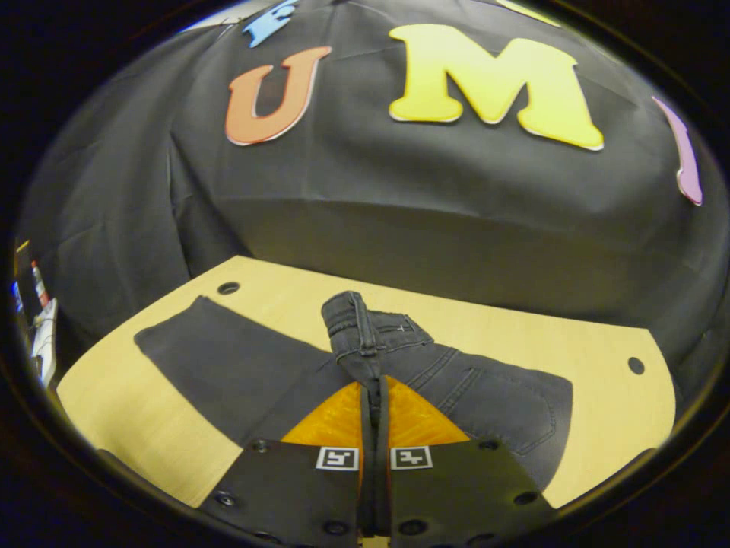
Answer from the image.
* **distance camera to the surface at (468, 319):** 46.5 centimetres.
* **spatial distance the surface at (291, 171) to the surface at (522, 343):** 64.1 centimetres.
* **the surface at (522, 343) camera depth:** 38.8 centimetres.
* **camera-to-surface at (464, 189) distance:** 37.7 centimetres.
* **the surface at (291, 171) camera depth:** 49.4 centimetres.
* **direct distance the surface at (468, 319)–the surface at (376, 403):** 41.6 centimetres.
